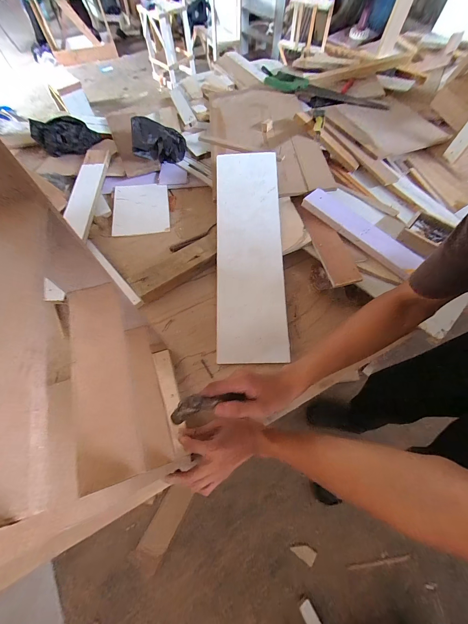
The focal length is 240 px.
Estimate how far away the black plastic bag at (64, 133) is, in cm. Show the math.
Opposite edges: (34, 140), (110, 134)
True size ≈ 23.2 cm
Size in the image = √((110 − 34)² + (140 − 134)²) = 76 px
Depth = focal length × true size ÷ size in the image = 240 × 23.2 ÷ 76 = 73.3 cm
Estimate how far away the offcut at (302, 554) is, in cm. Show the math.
Opposite edges: (291, 546), (313, 565)
True size ≈ 10.7 cm
Size in the image = √((313 − 291)² + (565 − 546)²) = 29 px
Depth = focal length × true size ÷ size in the image = 240 × 10.7 ÷ 29 = 88.6 cm
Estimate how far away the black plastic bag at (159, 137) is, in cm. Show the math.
Opposite edges: (131, 133), (187, 150)
True size ≈ 16.8 cm
Size in the image = √((187 − 131)² + (150 − 133)²) = 59 px
Depth = focal length × true size ÷ size in the image = 240 × 16.8 ÷ 59 = 68.3 cm
